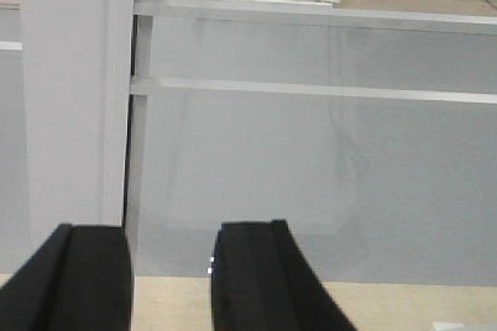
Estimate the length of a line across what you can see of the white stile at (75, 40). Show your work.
True span: about 7.4 cm
Edge pixels: (21, 40), (130, 40)
Span in the image = 130 - 21 = 109 px
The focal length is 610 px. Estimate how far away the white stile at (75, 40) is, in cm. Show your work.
Distance = focal length * true span / span in the image = 610 * 7.4 / 109 = 41.4 cm
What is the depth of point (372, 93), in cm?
48.2
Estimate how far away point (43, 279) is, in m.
0.094
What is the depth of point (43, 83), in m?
0.434
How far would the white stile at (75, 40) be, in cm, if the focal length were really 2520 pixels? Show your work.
Distance = focal length * true span / span in the image = 2520 * 7.4 / 109 = 171.1 cm
